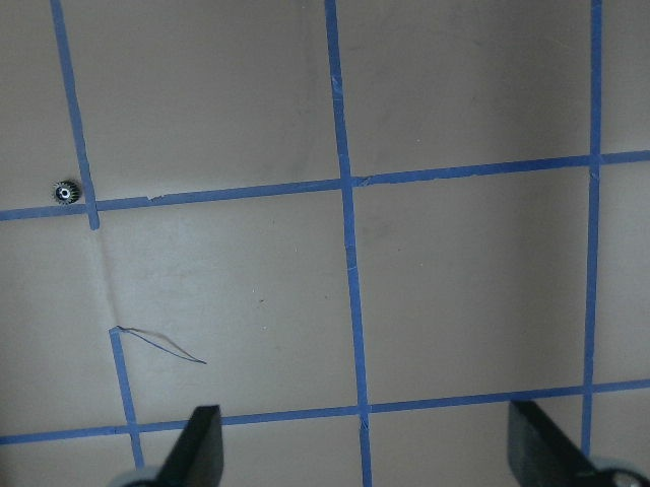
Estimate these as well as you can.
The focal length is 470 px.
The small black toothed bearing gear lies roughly 40.2 centimeters from the fingertips.
